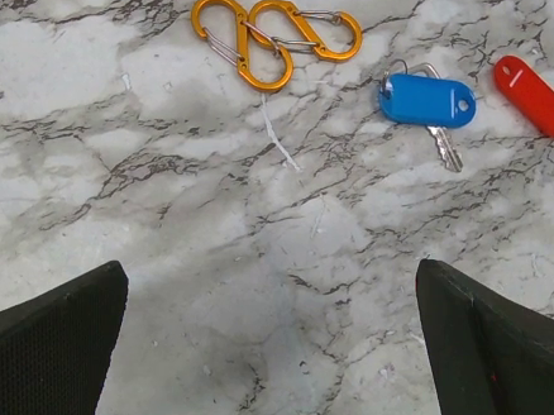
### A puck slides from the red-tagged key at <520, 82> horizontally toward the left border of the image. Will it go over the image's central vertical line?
yes

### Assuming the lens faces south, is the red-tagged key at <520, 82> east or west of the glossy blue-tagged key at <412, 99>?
west

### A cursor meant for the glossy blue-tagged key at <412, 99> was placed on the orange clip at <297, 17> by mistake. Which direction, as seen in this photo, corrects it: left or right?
right

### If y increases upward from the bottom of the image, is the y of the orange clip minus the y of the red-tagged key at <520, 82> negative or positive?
positive

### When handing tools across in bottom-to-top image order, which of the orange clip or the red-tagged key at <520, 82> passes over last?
the orange clip

